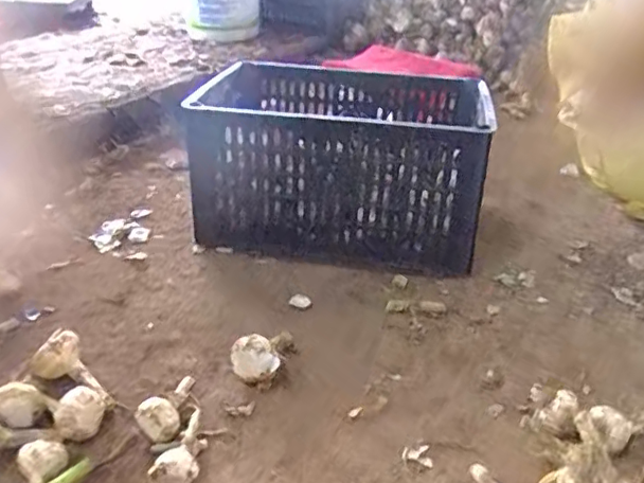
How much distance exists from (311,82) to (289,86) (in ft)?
0.148

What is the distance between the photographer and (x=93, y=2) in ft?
8.070

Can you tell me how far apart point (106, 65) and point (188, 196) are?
0.732 meters

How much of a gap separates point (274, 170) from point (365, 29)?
5.089 feet

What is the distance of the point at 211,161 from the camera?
923 millimetres

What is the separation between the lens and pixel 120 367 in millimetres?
707

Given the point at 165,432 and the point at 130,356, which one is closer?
the point at 165,432

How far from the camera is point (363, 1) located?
2.407 metres

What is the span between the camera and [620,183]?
122.5 cm

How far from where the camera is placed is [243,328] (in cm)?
80.0

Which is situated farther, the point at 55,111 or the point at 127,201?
the point at 55,111

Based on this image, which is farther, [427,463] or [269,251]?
[269,251]

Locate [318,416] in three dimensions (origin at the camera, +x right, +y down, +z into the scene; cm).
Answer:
(-0.4, 19.8, 66.7)

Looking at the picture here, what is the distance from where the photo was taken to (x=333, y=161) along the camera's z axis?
35.45 inches

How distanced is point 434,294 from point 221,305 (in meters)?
0.316

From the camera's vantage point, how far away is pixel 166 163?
1.306 meters

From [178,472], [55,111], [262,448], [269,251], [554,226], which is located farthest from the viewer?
[55,111]

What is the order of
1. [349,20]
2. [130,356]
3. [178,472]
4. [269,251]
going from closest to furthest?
[178,472]
[130,356]
[269,251]
[349,20]

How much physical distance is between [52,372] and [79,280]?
0.773 ft

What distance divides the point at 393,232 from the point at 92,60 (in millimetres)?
1229

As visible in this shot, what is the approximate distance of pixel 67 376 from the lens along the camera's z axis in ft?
2.232

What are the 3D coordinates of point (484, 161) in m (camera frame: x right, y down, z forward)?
(0.240, -0.118, 0.869)

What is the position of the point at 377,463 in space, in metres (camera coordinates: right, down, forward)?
(0.057, 0.228, 0.607)
